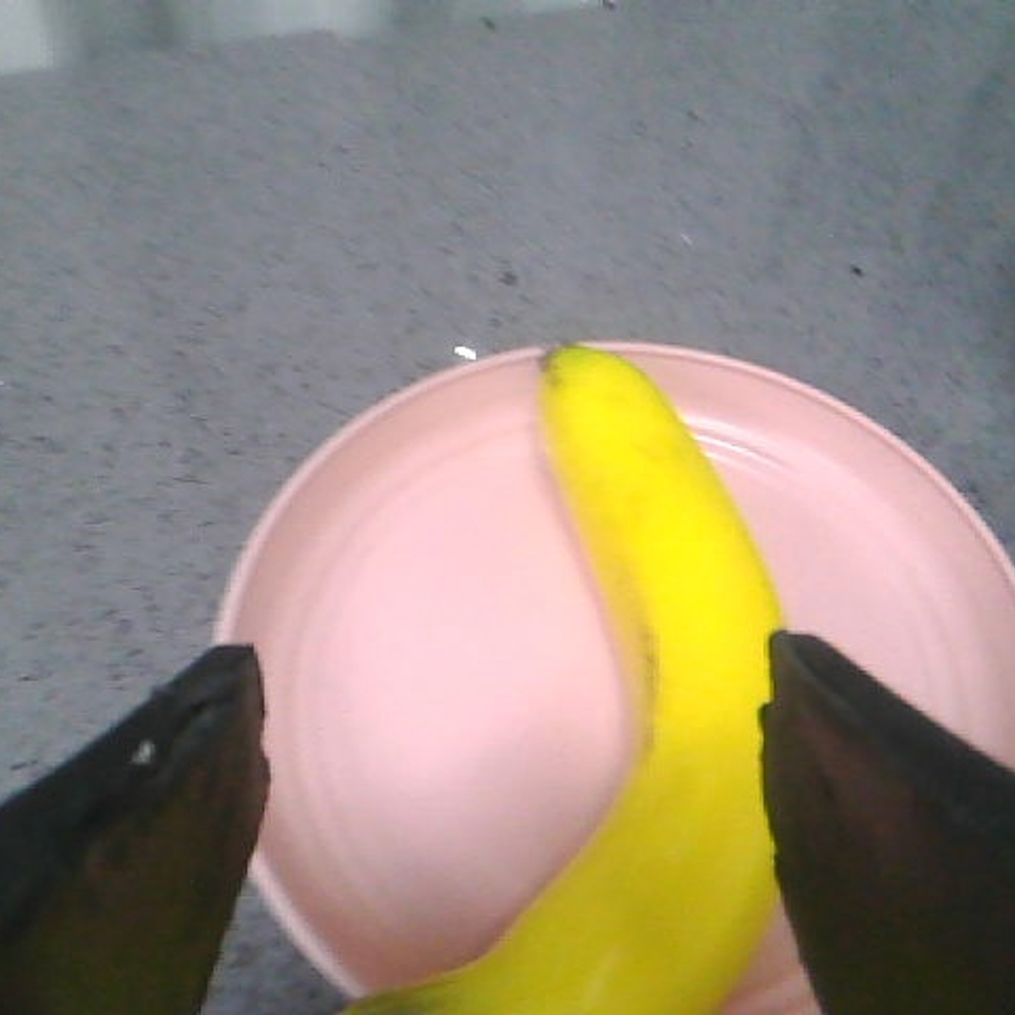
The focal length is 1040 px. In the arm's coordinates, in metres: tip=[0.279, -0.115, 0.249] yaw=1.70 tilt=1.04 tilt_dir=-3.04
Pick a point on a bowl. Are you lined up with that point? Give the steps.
Bowl: at (411, 593)
Spot straight below the gripper: (466, 980)
Gap right in the picture ≈ -0.017 m
Gap up in the picture ≈ 0.105 m
Picture right, in the arm's axes = (cos(yaw), sin(yaw)) = (cos(1.70), sin(1.70)) = (-0.129, 0.992)
Picture up, in the arm's axes = (-sin(yaw), cos(yaw)) = (-0.992, -0.129)
Move = gap right × picture right + gap up × picture up = -0.017 × (-0.129, 0.992) + 0.105 × (-0.992, -0.129) = (-0.102, -0.030) m
Target = tip + move = (0.279, -0.115) + (-0.102, -0.030) = (0.177, -0.145) m
Length of the move = √((-0.102)² + (-0.030)²) = 0.106 m
Lined up (within 0.02 m)? 0.106 ≥ 0.02, so no
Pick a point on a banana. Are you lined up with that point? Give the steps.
Banana: at (650, 925)
Spot straight below the gripper: (466, 980)
Gap right in the picture ≈ 0.033 m
Gap up in the picture ≈ 0.008 m
Picture right, in the arm's axes = (cos(yaw), sin(yaw)) = (cos(1.70), sin(1.70)) = (-0.129, 0.992)
Picture up, in the arm's axes = (-sin(yaw), cos(yaw)) = (-0.992, -0.129)
Move = gap right × picture right + gap up × picture up = 0.033 × (-0.129, 0.992) + 0.008 × (-0.992, -0.129) = (-0.012, 0.032) m
Target = tip + move = (0.279, -0.115) + (-0.012, 0.032) = (0.267, -0.083) m
Length of the move = √((-0.012)² + 0.032²) = 0.034 m
Lined up (within 0.02 m)? 0.034 ≥ 0.02, so no
